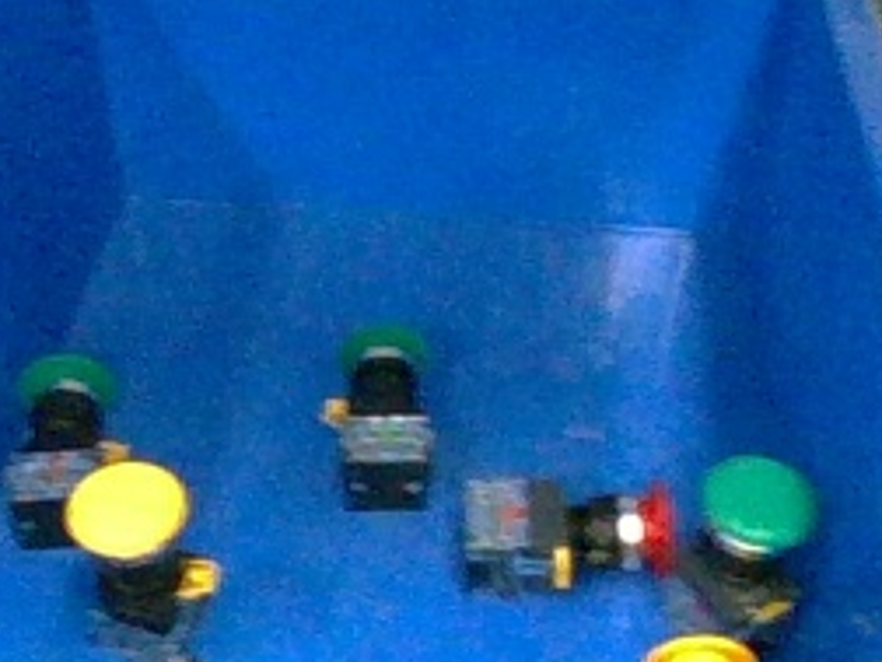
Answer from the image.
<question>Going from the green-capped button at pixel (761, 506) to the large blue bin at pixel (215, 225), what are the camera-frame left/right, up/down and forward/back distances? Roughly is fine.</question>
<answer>left: 22 cm, up: 13 cm, forward: 24 cm</answer>
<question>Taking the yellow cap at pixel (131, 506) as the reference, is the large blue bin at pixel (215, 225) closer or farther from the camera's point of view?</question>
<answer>farther</answer>
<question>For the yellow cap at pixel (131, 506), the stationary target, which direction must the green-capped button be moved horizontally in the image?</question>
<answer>left</answer>
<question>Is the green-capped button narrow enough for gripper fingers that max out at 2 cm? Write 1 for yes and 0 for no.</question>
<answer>0</answer>
